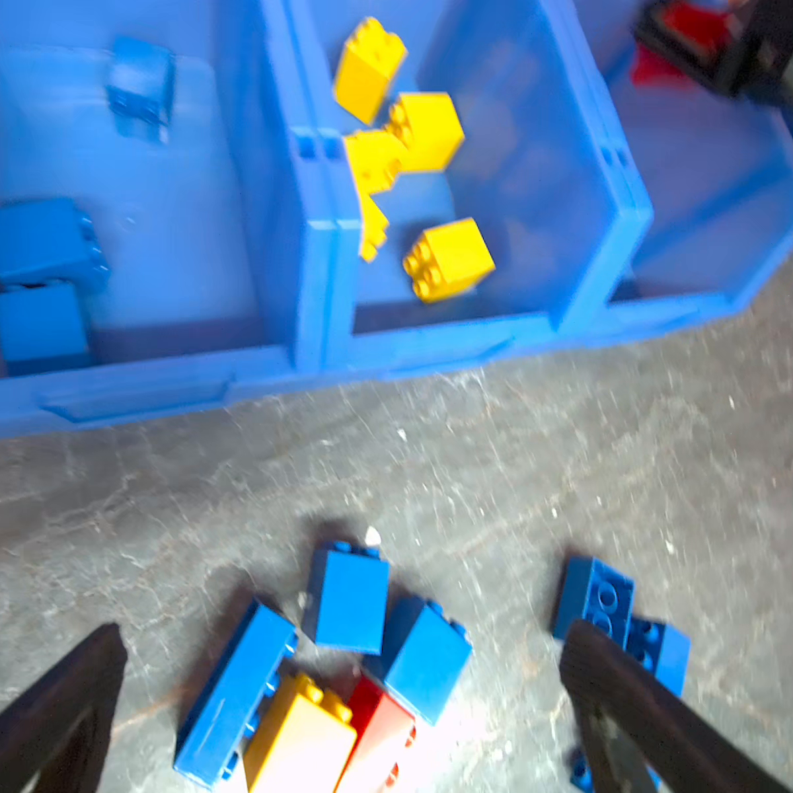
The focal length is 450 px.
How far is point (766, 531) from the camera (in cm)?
33.8
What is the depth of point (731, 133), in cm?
28.9
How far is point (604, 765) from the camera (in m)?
0.081
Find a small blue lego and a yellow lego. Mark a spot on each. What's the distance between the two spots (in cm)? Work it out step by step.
Small blue lego: at (345, 615), depth ≈ 20.8 cm
Yellow lego: at (371, 59), depth ≈ 28.7 cm
Gap across the image ≈ 29.8 cm
Depth gap = 28.7 − 20.8 = 7.9 cm
Straight-line distance = √(gap across the image² + depth gap²) = √(29.8² + 7.9²) = 30.8 cm
